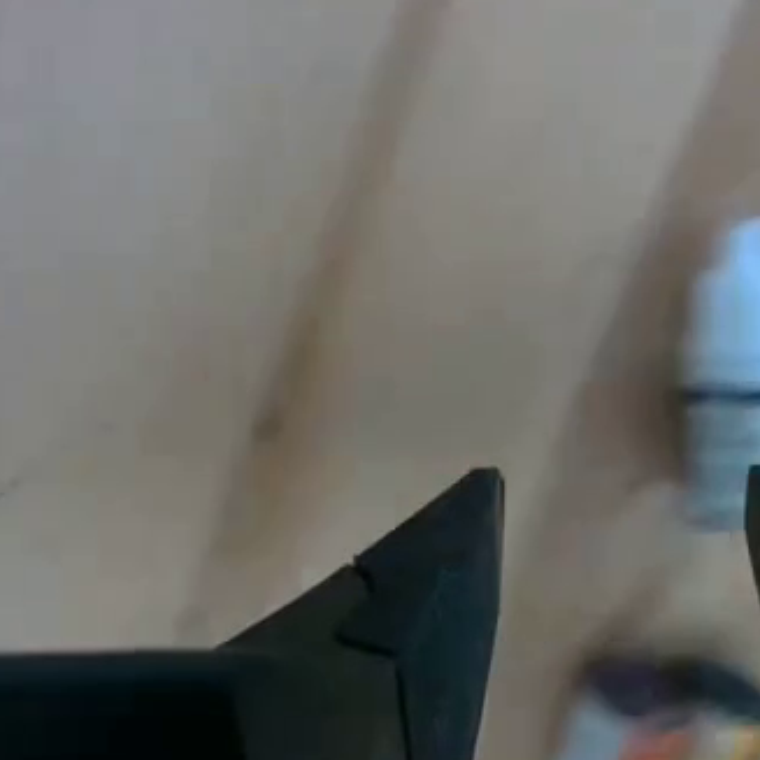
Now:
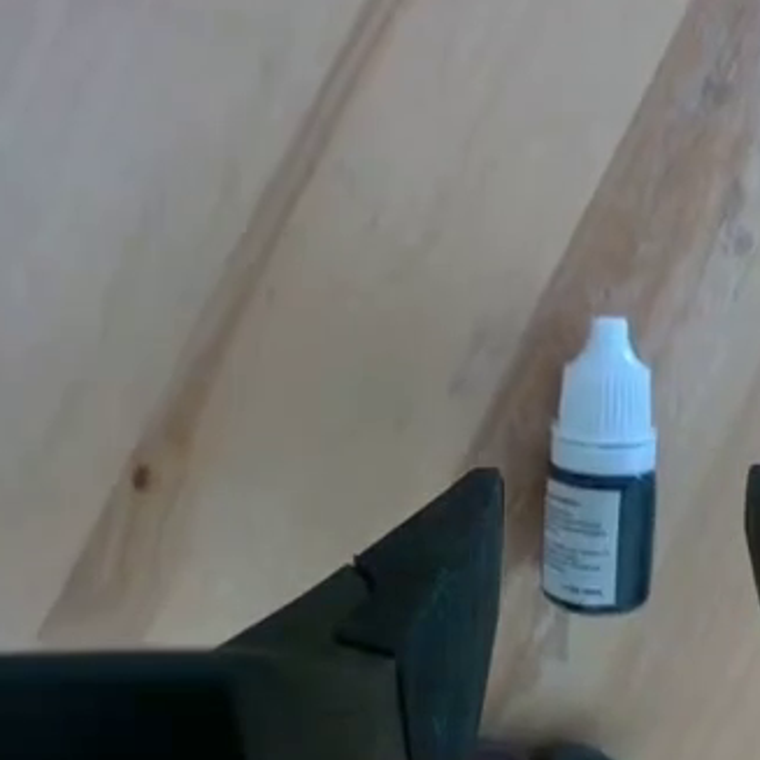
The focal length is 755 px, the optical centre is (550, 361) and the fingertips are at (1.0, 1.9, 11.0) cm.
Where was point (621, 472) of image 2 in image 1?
out of view
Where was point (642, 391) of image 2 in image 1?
out of view
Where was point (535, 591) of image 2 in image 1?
[674, 512]
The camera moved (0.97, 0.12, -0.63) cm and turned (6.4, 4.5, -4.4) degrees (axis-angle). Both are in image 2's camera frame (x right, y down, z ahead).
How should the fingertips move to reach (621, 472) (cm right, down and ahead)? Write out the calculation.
In image 1: out of view, so can't triangulate
Depth by eye ≈ 12.2 cm
Right of the camera = (x − centre x) × depth ÷ focal length = (621 − 550) × 12.2 ÷ 755 = 1.1 cm
Down from the camera = (y − centre y) × depth ÷ focal length = (472 − 361) × 12.2 ÷ 755 = 1.8 cm
Offset = (right, down, depth) − fingertips = (1.1, 1.8, 12.2) − (1.0, 1.9, 11.0) = (0.1, -0.1, 1.2) cm
Between the fingers? maybe
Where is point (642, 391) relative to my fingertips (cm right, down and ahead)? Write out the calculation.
In image 1: out of view, so can't triangulate
Depth by eye ≈ 12.7 cm
Right of the camera = (x − centre x) × depth ÷ focal length = (642 − 550) × 12.7 ÷ 755 = 1.5 cm
Down from the camera = (y − centre y) × depth ÷ focal length = (391 − 361) × 12.7 ÷ 755 = 0.5 cm
Offset = (right, down, depth) − fingertips = (1.5, 0.5, 12.7) − (1.0, 1.9, 11.0) = (0.5, -1.4, 1.7) cm
Between the fingers? no
